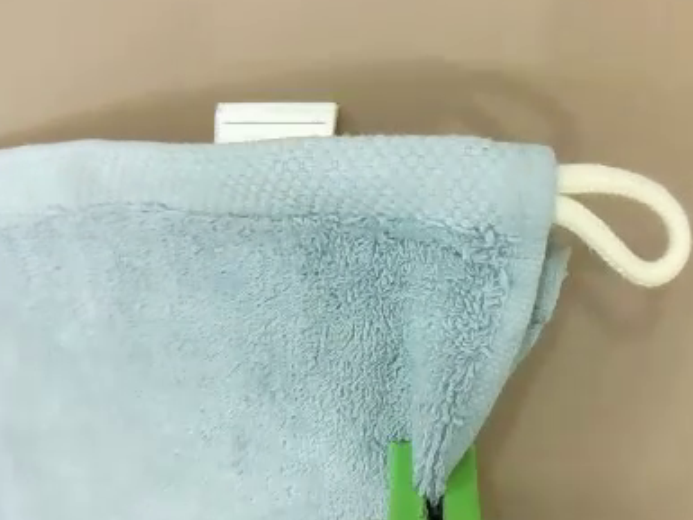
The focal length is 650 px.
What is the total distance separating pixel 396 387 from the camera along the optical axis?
14.4 cm

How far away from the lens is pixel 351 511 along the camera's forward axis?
16.0 centimetres

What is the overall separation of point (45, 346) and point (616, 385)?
0.526 feet

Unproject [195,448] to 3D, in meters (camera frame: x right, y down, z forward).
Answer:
(-0.042, 0.050, 0.170)

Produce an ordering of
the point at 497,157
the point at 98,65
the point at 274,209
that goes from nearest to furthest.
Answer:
the point at 497,157 → the point at 274,209 → the point at 98,65

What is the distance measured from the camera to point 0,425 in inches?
7.48

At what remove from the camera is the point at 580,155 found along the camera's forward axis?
5.83 inches

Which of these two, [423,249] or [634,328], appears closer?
[423,249]

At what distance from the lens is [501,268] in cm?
12.4

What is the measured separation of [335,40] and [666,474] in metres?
0.15

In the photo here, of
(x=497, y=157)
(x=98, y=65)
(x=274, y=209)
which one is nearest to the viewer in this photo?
(x=497, y=157)

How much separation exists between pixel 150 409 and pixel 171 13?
0.10 meters

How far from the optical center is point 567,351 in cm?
16.3

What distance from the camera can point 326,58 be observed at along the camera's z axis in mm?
154

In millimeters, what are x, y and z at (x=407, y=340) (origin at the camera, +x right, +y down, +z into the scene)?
(13, 17, 138)

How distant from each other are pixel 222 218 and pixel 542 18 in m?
0.09

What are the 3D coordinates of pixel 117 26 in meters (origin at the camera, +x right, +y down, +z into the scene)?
(-0.062, -0.062, 0.161)

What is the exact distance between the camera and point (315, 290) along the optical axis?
0.15 meters

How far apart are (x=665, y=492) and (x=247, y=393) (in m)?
0.12

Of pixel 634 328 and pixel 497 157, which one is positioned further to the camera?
pixel 634 328

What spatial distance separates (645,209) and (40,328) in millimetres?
165

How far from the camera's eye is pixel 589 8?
5.42 inches
